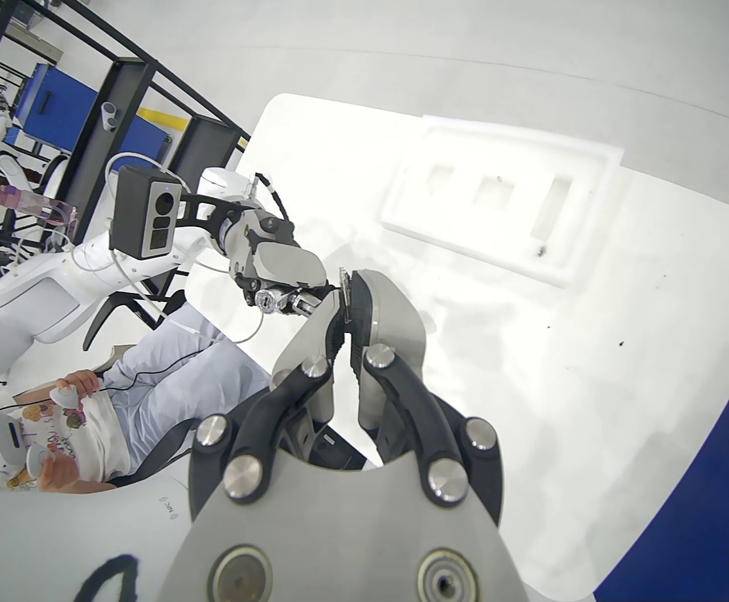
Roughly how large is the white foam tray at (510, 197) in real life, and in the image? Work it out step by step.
Actual size ≈ 30.7 cm
Edges: (404, 155), (596, 219)
Size in the image = √((596 - 404)² + (219 - 155)²) = 202 px
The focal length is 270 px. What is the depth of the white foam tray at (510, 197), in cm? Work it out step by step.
Distance = focal length × actual size / size in the image = 270 × 30.7 / 202 = 41.0 cm
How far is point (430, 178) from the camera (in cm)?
46.1
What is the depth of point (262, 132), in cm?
68.4
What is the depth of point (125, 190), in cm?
19.9
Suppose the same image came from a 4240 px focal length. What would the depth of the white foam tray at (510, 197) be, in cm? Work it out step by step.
Distance = focal length × actual size / size in the image = 4240 × 30.7 / 202 = 644.4 cm
